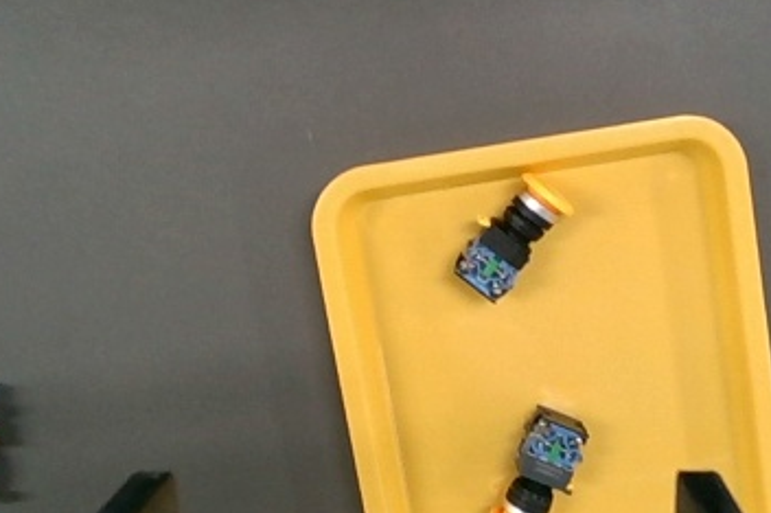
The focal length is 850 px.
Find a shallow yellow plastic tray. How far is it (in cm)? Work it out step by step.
Position in the image: (627, 329)
Edge pixels: (351, 431), (770, 361)
Span in pixels = √((770 − 351)² + (431 − 361)²) = 425 px
True span ≈ 26.3 cm
Depth = focal length × true span / span in pixels = 850 × 26.3 / 425 = 52.6 cm
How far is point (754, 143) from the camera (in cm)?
53.6
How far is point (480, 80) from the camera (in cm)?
53.0
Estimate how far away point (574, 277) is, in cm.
54.2
